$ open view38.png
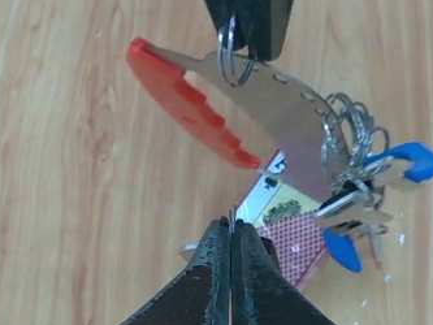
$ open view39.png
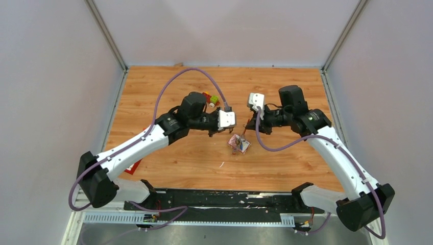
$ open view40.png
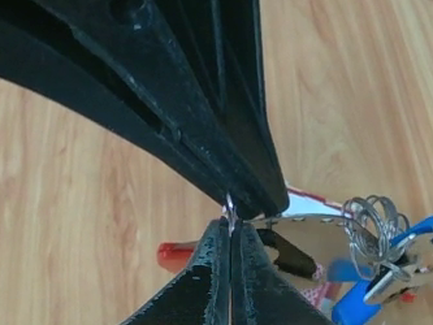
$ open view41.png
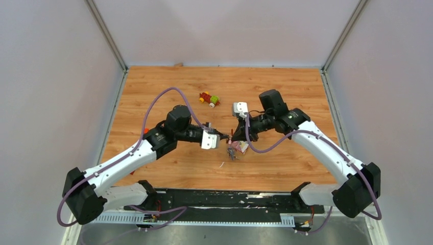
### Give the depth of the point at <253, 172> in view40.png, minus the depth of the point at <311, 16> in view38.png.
-10.0in.

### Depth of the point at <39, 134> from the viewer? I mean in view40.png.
23.4in.

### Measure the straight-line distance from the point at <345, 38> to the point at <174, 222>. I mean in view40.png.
7.8in.

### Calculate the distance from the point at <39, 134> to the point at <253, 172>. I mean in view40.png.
18.8in.

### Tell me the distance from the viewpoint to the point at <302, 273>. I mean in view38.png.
13.6in.

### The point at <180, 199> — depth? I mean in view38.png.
16.1in.

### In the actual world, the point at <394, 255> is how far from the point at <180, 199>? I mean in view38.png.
6.1in.

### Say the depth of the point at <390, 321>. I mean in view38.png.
13.4in.

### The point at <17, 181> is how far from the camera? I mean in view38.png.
18.1in.

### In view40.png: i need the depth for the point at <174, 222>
18.0in.

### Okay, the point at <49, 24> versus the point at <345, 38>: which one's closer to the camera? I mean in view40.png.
The point at <49, 24>.

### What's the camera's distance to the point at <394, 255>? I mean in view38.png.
13.8in.

